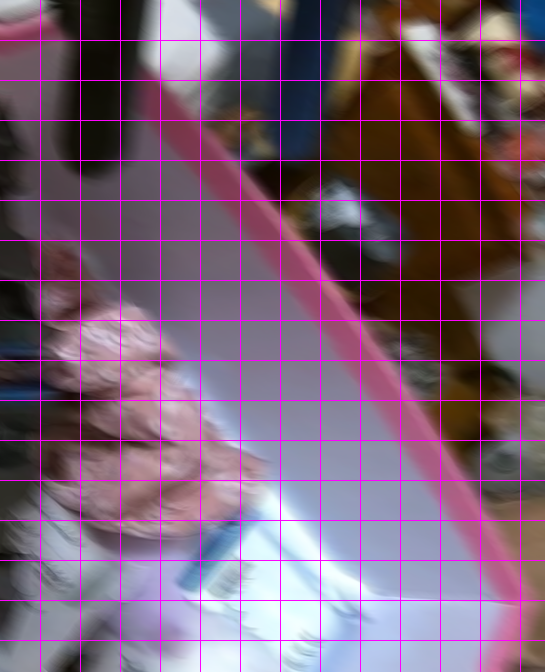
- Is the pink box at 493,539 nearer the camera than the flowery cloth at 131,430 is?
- Nope
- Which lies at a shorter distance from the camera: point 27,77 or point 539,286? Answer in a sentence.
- Comparing point 27,77 and point 539,286, the smaller distance from the camera belongs to point 27,77.
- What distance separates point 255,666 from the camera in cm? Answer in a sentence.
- Point 255,666 sits 16.4 cm from the camera.
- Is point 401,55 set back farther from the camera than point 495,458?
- Nope
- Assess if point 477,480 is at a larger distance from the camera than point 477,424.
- Nope
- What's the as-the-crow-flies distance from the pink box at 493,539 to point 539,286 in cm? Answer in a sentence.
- The Euclidean distance from the pink box at 493,539 to point 539,286 measures 127.1 cm.
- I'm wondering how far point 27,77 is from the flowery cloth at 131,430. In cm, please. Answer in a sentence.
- The segment joining the flowery cloth at 131,430 and point 27,77 has a length of 12.1 cm.
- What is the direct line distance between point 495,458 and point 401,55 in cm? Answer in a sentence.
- The distance separating point 495,458 and point 401,55 is roughly 81.6 cm.
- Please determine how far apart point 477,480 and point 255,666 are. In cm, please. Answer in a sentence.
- As the crow flies, point 477,480 to point 255,666 is 109.7 cm.
